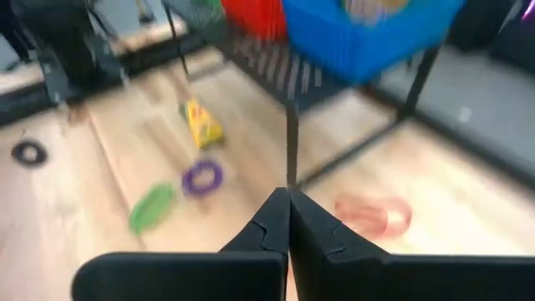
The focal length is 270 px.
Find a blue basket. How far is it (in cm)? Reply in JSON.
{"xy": [355, 49], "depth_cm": 20.9}
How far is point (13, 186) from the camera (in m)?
0.353
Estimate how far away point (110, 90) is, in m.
0.481
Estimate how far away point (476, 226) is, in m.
0.291
